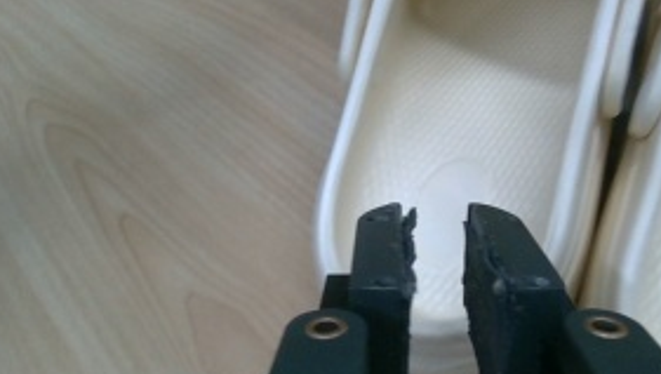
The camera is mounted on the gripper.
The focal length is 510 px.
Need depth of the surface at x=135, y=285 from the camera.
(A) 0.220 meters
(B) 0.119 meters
A
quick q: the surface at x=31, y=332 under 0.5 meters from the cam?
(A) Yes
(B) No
A
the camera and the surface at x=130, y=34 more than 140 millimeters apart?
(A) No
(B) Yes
B
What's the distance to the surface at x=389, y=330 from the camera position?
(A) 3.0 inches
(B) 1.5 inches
A
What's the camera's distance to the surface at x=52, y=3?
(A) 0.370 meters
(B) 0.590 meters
A
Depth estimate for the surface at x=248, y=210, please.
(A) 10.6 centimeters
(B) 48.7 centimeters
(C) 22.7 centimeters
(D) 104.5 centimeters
C
